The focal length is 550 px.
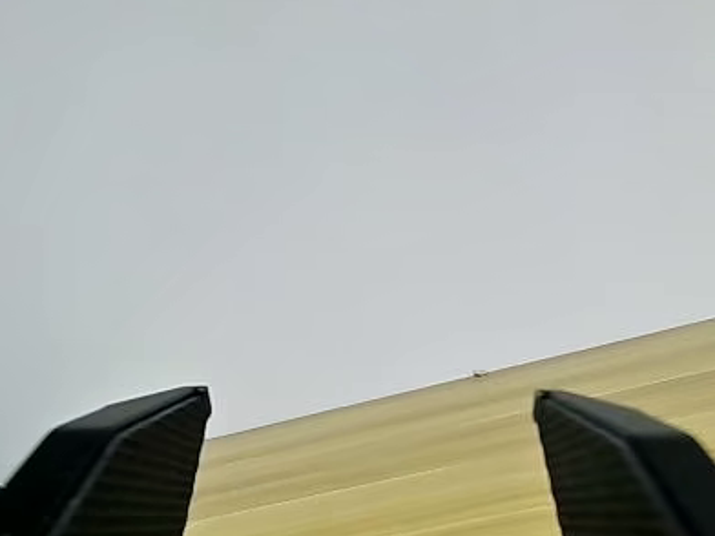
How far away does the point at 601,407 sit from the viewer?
8.2 centimetres

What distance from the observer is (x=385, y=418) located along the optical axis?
734 mm

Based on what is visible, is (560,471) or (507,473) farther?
(507,473)

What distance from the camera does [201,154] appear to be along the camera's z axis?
0.857 m

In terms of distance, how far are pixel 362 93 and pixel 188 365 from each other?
1.632 feet

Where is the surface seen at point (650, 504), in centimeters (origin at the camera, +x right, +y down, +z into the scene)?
(3.3, 2.7, 6.0)

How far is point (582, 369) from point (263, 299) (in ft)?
1.568

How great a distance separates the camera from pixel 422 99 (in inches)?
32.45

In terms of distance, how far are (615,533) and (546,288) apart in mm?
801

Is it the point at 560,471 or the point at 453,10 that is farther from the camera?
the point at 453,10

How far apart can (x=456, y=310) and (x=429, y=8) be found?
42.0cm

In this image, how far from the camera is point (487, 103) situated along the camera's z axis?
817 millimetres

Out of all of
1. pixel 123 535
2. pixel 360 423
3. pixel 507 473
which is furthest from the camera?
pixel 360 423

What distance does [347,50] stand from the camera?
0.827m

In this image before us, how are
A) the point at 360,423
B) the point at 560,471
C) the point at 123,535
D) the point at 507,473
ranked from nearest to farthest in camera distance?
the point at 123,535 → the point at 560,471 → the point at 507,473 → the point at 360,423

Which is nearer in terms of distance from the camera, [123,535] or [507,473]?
[123,535]

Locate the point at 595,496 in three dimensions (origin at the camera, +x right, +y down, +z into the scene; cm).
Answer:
(3.3, 3.2, 7.3)

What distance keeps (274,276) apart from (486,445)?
1.466 ft

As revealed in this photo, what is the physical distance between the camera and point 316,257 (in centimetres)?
85.6

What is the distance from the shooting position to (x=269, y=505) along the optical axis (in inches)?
20.73

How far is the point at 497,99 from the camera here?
81.6 centimetres

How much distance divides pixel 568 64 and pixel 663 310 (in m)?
0.374

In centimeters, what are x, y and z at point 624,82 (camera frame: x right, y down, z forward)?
(36.3, -24.7, 80.0)
